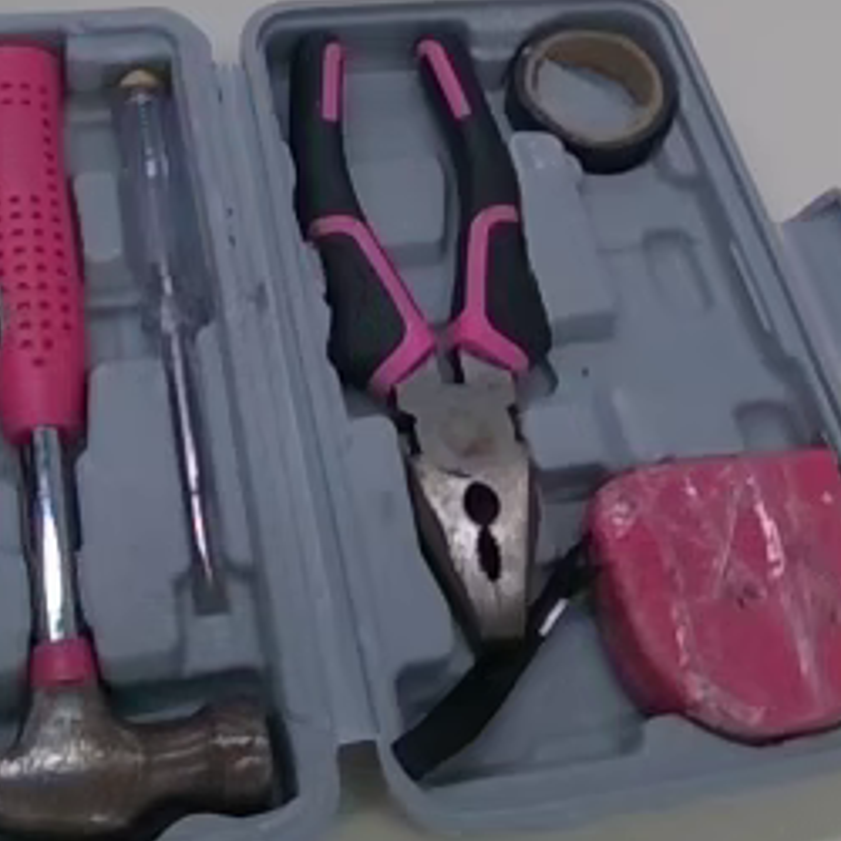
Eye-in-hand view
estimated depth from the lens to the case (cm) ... 31.3
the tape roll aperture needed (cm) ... 4.3
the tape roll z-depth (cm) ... 34.7
